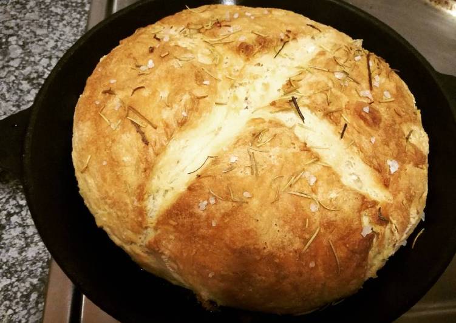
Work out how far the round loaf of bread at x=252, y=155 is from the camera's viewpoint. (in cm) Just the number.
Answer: 33.7
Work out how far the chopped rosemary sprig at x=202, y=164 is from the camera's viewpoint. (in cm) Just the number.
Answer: 34.3
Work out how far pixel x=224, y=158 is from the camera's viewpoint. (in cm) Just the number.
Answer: 33.8
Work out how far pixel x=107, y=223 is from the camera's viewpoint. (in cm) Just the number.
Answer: 34.8
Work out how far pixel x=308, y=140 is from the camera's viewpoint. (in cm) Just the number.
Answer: 35.0
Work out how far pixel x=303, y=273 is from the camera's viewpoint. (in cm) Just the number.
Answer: 32.6
